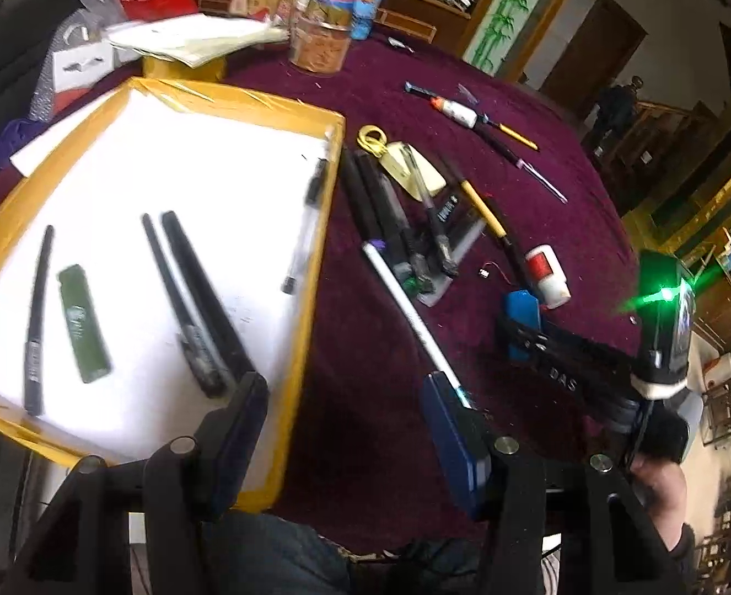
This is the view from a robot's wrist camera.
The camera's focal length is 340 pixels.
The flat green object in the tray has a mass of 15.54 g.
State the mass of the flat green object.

15.54 g

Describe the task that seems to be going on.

Pens and other small items seem to be being sorted between the table and a tray using grippers.

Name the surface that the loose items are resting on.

A table with a dark purple cloth

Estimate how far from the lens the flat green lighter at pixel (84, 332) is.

The flat green lighter at pixel (84, 332) sits about 14.5 centimetres away.

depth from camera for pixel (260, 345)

Close to 19.3 centimetres.

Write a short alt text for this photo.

Gripper jaws above a cloth-covered table with scattered pens and a yellow-edged white tray.

